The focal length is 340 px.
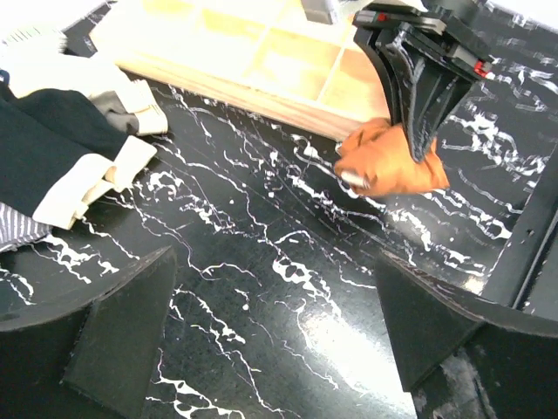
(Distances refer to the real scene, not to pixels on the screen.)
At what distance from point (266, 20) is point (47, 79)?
0.304m

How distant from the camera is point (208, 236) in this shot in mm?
395

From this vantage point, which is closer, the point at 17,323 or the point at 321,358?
the point at 17,323

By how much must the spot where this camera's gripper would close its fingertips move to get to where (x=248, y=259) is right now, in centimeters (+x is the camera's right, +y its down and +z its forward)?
(-3.3, 3.4, 23.5)

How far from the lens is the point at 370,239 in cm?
39.4

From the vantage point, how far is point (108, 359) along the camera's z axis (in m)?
0.088

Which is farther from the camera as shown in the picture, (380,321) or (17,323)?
(380,321)

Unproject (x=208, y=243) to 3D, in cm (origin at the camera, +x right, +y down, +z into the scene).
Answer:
(-8.2, 3.6, 39.2)

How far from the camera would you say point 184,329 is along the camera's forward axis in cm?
35.4

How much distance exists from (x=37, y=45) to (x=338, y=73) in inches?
16.81

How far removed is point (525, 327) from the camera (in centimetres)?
6.7

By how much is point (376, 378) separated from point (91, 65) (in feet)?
1.714

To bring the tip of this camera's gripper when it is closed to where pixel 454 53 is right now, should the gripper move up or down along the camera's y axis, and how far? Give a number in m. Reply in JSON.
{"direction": "up", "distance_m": 0.136}

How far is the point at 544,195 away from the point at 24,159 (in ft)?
2.041

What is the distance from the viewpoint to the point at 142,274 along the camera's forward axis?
0.110 meters

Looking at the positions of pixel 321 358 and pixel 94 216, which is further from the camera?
pixel 94 216

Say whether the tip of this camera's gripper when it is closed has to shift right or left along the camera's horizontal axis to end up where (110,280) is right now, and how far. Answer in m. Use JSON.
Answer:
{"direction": "left", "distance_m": 0.049}

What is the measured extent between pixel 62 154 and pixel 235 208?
0.209 metres

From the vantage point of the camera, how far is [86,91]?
44.3cm

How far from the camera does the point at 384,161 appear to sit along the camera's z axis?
282 millimetres

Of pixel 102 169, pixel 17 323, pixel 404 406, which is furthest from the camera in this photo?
pixel 102 169

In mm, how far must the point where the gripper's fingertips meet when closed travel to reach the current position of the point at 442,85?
223

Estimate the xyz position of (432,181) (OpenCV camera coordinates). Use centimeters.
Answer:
(13.8, -2.9, 30.7)

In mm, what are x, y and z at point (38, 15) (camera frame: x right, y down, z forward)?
(-360, -294, 502)

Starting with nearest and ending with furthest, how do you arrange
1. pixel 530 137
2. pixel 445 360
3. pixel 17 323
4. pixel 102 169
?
pixel 17 323
pixel 445 360
pixel 102 169
pixel 530 137

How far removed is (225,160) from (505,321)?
0.393 meters

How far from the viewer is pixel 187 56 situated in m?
0.500
